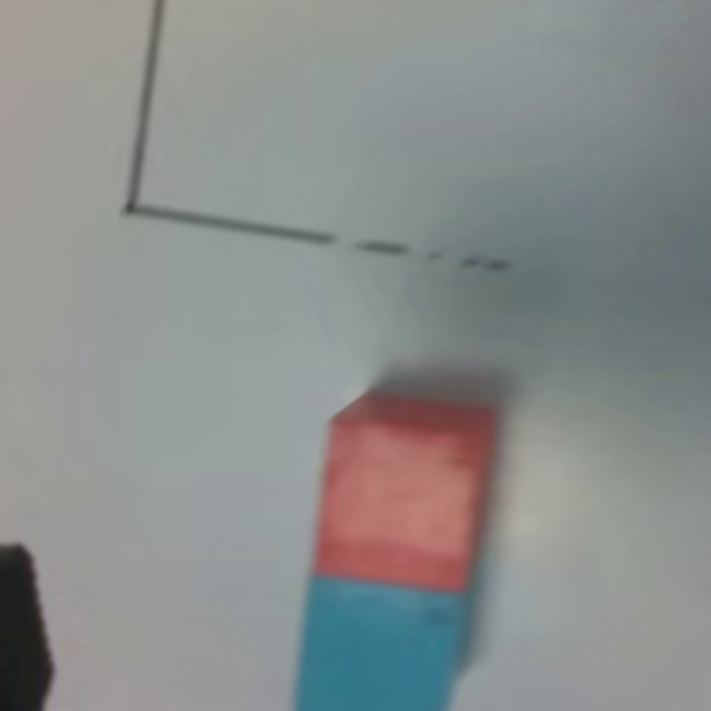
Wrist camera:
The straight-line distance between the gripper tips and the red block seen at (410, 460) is 0.113 meters.
